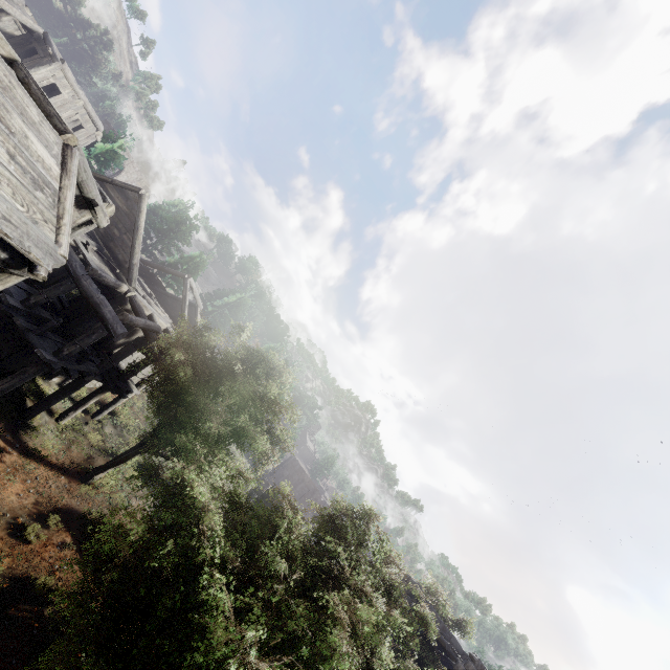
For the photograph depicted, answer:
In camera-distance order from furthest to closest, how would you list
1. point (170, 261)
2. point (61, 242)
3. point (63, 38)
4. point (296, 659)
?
point (63, 38)
point (170, 261)
point (61, 242)
point (296, 659)

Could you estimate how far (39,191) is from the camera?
5844mm

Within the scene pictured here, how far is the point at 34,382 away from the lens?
14828 mm

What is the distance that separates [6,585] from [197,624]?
847 centimetres

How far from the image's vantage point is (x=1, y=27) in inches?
913

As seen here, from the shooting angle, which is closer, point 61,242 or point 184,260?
point 61,242

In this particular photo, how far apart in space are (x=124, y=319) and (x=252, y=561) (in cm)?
1018

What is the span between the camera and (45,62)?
19.1 meters

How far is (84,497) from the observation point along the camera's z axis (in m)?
13.4

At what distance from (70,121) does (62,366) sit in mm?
20972

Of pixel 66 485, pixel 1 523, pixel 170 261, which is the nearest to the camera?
pixel 1 523

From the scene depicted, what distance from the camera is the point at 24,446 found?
42.4 ft

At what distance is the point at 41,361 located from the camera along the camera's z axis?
11789mm

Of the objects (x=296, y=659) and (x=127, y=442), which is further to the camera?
(x=127, y=442)

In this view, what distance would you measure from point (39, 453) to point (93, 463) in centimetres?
236

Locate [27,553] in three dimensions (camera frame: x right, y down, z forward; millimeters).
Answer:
(-9537, 6775, 10398)

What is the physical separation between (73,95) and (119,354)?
1845 cm

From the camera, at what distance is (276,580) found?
7.72m

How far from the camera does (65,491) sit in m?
13.0

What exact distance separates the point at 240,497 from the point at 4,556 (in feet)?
25.4

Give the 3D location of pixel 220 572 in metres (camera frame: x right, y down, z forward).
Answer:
(-2.48, 5.13, 7.25)

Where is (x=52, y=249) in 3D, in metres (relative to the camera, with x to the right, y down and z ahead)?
(-5.08, -1.54, 6.03)

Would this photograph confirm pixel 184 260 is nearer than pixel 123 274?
No
